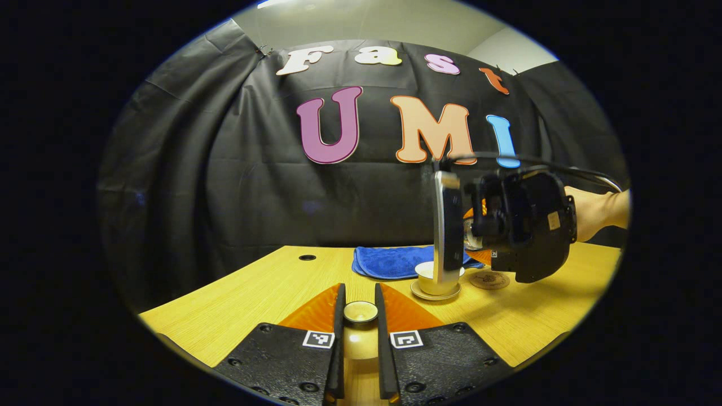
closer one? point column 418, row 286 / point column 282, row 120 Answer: point column 418, row 286
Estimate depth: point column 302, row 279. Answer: 350 millimeters
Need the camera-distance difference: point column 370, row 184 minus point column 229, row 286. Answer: 365 millimeters
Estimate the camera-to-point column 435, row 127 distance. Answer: 590 millimeters
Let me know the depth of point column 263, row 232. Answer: 623 millimeters
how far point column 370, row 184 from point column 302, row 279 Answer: 417 millimeters
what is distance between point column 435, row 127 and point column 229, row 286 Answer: 838 millimeters
